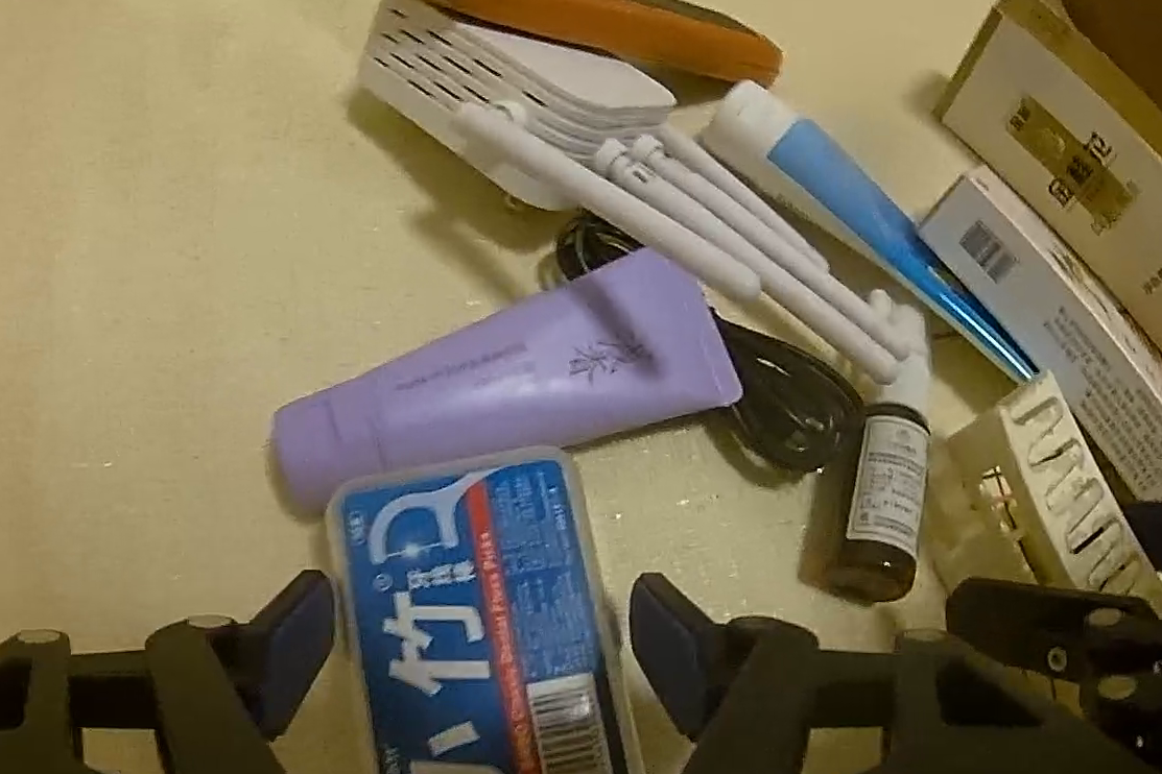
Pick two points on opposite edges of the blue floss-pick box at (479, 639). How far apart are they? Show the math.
True size ≈ 4.9 cm
Edge pixels: (357, 662), (606, 617)
Apparent size = √((606 − 357)² + (662 − 617)²) = 253 px
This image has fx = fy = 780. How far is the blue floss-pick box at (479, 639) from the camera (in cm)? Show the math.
Distance = focal length × true size ÷ apparent size = 780 × 4.9 ÷ 253 = 15.1 cm
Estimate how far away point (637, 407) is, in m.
0.18
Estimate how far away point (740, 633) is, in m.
0.10
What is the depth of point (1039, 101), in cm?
20.8
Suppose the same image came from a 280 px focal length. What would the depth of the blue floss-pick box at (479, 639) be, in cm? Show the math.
Distance = focal length × true size ÷ apparent size = 280 × 4.9 ÷ 253 = 5.4 cm
